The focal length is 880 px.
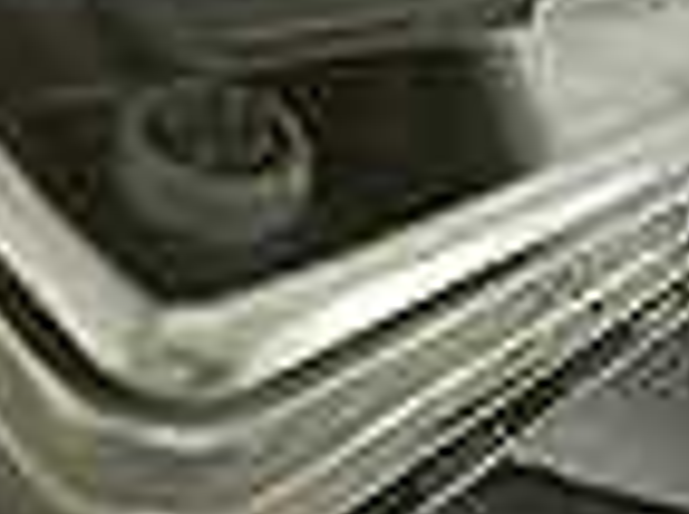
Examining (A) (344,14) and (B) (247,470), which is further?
(A) (344,14)

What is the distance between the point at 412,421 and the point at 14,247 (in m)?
0.12

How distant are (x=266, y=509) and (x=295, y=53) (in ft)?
0.59

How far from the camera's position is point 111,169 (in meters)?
0.24

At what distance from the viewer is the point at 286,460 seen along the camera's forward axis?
0.23m

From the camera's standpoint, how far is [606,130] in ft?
1.08

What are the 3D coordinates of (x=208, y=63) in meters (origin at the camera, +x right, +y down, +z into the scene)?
(-0.047, -0.068, 0.324)

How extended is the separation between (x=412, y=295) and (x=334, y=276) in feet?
0.09

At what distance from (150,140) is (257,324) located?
5.8 centimetres

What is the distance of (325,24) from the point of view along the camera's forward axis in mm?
355

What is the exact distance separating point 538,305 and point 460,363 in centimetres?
4.2

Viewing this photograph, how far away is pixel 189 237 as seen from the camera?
9.08 inches

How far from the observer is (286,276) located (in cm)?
22.9

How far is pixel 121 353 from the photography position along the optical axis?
0.675 ft

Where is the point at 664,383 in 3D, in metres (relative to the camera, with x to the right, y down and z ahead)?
(0.265, 0.104, 0.698)

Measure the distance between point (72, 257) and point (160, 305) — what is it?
0.03m

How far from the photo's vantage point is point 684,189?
1.134 feet

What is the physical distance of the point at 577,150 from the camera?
12.36 inches

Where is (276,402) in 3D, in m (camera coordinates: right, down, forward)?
(-0.016, 0.037, 0.222)
